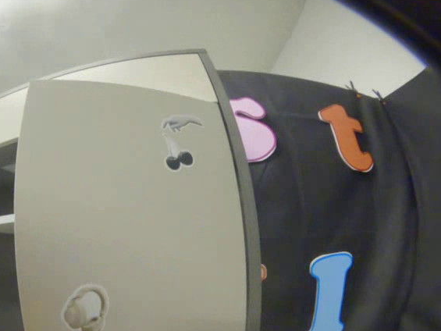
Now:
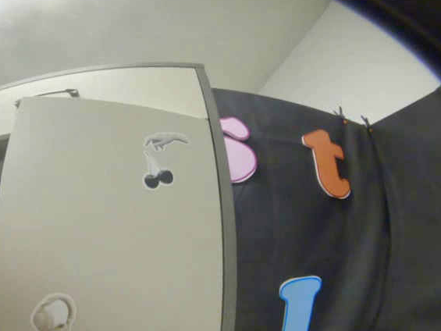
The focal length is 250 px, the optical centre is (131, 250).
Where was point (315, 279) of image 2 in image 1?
[346, 255]
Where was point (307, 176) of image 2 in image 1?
[328, 151]
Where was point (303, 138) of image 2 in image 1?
[319, 113]
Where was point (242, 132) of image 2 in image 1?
[257, 111]
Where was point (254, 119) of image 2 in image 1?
[268, 98]
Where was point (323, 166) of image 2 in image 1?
[343, 140]
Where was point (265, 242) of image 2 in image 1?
[293, 220]
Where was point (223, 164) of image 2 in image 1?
[238, 145]
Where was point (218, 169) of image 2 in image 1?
[233, 150]
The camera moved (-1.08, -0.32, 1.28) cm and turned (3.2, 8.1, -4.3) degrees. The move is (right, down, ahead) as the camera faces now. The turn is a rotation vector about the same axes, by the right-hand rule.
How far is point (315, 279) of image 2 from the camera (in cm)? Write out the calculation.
Match in image 1: (346, 255)
Lens distortion: too large to triangulate
Depth ≈ 56.7 cm
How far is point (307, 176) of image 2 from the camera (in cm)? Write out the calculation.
Match in image 1: (328, 151)
Lens distortion: too large to triangulate
Depth ≈ 56.6 cm
